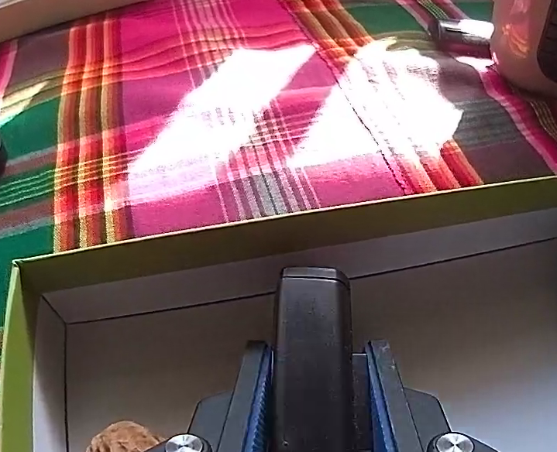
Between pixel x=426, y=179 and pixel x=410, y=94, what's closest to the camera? pixel x=426, y=179
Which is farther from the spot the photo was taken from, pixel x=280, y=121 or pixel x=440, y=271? pixel x=280, y=121
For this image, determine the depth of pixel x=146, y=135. about 183 mm
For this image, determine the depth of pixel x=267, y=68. about 209 mm
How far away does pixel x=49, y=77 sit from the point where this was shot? about 213 mm
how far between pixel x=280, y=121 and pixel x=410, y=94 about 60 mm
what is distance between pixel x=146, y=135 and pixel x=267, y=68 about 64 mm
